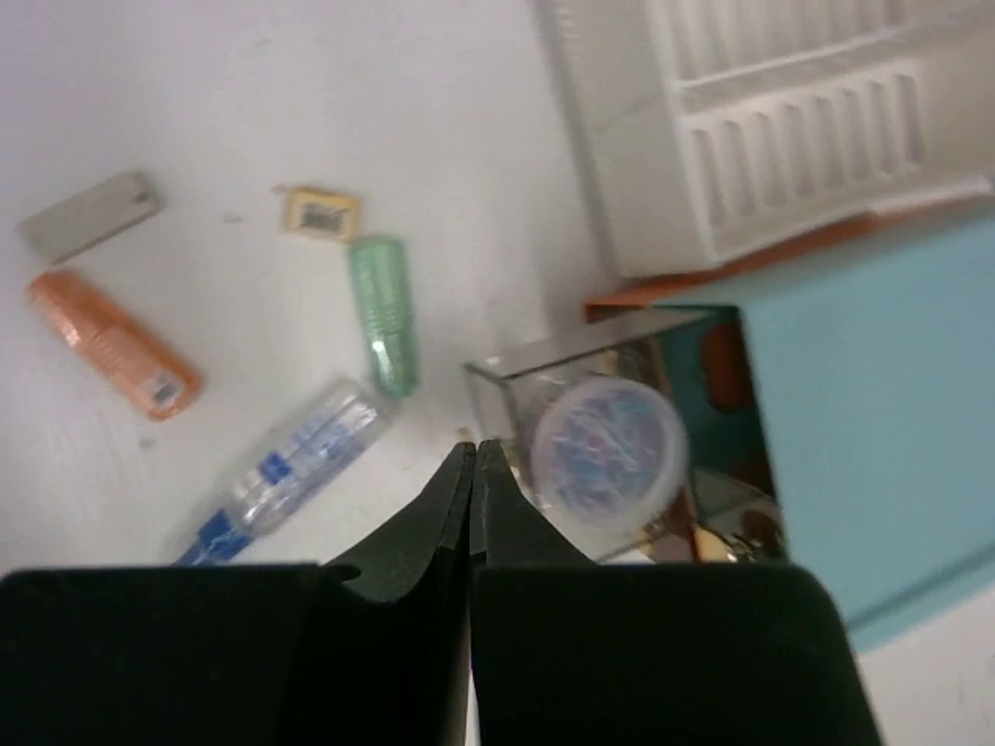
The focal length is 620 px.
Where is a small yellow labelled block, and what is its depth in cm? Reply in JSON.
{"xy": [327, 216], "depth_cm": 30.5}
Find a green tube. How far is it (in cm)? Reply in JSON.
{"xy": [378, 263], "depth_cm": 31.5}
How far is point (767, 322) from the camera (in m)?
0.225
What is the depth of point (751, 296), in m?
0.229
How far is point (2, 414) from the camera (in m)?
0.286
